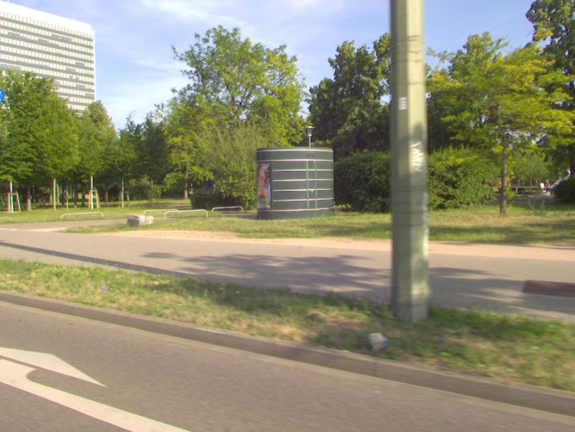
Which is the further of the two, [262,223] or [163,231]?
[262,223]

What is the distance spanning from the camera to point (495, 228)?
1474 cm

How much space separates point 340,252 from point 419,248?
15.8 feet

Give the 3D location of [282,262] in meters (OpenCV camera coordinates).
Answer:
(-0.09, 0.83, 9.17)

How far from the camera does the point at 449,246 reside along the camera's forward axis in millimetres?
11277

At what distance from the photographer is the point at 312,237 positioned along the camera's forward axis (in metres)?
13.2

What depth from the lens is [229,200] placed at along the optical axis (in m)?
31.5

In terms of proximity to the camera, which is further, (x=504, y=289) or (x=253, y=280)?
(x=253, y=280)

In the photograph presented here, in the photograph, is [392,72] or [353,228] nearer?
[392,72]

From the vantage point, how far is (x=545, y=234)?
13422 millimetres

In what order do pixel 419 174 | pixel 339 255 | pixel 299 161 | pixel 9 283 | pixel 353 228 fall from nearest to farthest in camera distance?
pixel 419 174
pixel 9 283
pixel 339 255
pixel 353 228
pixel 299 161

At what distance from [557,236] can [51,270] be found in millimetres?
11844

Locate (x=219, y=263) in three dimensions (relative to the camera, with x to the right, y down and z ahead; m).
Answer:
(-1.29, 0.86, 9.34)

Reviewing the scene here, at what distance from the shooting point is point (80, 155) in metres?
33.3

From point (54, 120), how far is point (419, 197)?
31.5 meters

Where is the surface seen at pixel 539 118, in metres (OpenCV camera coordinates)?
(8.72, -3.25, 17.44)

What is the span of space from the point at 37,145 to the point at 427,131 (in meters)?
31.6

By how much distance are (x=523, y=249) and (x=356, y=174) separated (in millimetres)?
12098

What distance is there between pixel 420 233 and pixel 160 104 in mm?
51344

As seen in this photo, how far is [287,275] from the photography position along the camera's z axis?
8068 millimetres

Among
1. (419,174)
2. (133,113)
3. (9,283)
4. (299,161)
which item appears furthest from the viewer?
(133,113)

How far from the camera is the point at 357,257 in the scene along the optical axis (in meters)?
9.64

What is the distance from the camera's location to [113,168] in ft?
122
